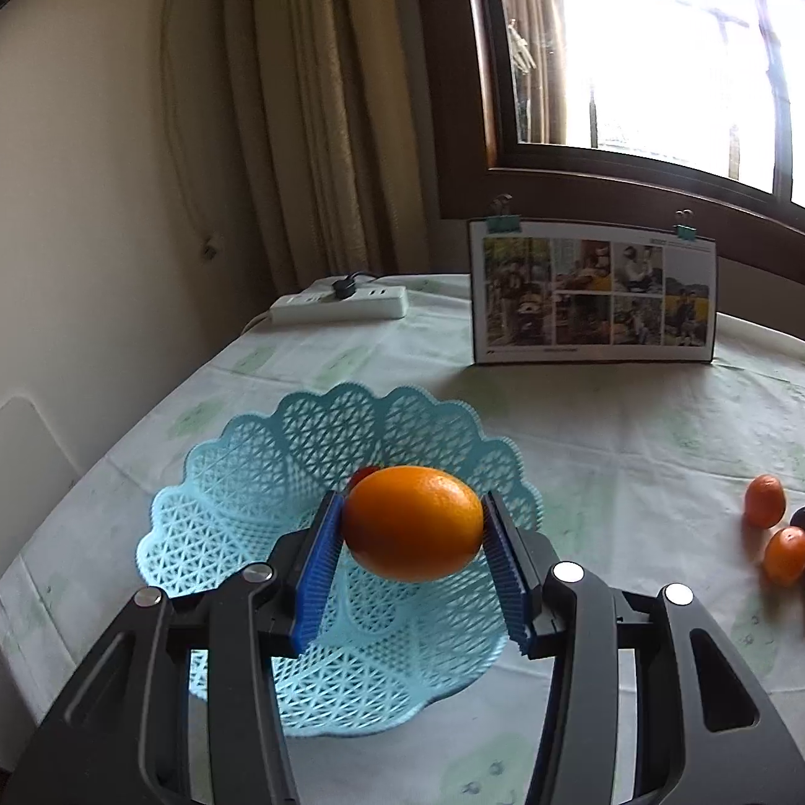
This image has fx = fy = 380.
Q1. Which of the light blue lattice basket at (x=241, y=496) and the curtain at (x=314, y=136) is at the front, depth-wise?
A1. the light blue lattice basket

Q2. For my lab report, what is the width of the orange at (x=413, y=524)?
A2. roughly 4.2 cm

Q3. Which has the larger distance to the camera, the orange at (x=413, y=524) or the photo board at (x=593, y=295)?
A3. the photo board

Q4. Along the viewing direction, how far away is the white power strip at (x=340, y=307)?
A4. roughly 48.0 cm

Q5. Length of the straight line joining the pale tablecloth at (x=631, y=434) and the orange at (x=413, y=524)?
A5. roughly 25.0 cm

